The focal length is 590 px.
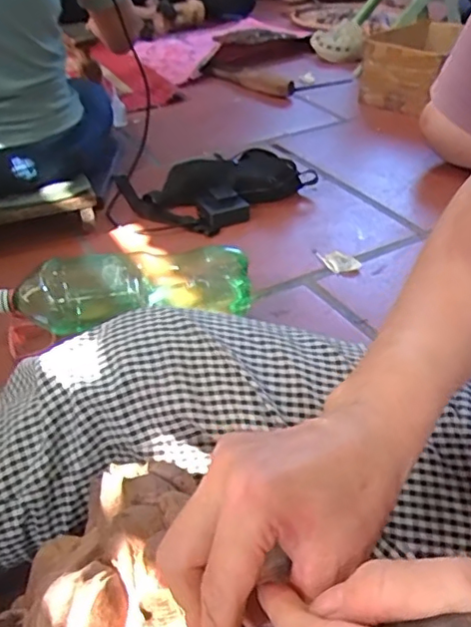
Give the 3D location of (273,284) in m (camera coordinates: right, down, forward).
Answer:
(0.059, -0.044, 0.894)

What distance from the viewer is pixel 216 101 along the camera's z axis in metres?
1.53

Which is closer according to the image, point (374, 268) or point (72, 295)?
point (72, 295)

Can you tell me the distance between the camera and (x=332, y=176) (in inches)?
48.90

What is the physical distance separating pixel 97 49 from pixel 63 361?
1306 mm

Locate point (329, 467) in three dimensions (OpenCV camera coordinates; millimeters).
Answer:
(40, 66, 252)

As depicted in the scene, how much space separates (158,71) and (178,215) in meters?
0.89

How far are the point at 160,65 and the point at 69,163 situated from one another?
91.7cm

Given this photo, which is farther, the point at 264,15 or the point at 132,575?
the point at 264,15

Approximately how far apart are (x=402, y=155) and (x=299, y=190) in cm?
30.7

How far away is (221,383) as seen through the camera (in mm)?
437

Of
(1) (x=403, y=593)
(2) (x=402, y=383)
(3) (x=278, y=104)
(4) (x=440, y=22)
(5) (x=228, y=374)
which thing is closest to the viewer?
(1) (x=403, y=593)

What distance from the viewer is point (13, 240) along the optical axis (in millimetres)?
945

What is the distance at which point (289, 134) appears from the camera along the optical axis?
4.561ft

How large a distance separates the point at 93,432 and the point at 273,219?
0.69 metres

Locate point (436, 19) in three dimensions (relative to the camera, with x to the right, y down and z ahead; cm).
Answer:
(64.2, -94.0, 185.0)

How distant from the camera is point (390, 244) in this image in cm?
99.5

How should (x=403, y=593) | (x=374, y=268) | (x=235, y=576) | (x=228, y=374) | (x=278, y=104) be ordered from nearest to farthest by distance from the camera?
(x=403, y=593), (x=235, y=576), (x=228, y=374), (x=374, y=268), (x=278, y=104)

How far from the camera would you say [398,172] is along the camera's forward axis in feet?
4.01

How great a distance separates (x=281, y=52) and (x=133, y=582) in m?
1.96

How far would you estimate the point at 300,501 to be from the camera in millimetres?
240

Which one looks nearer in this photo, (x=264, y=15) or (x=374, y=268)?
(x=374, y=268)

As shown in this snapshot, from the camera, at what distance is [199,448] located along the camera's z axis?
0.44 meters
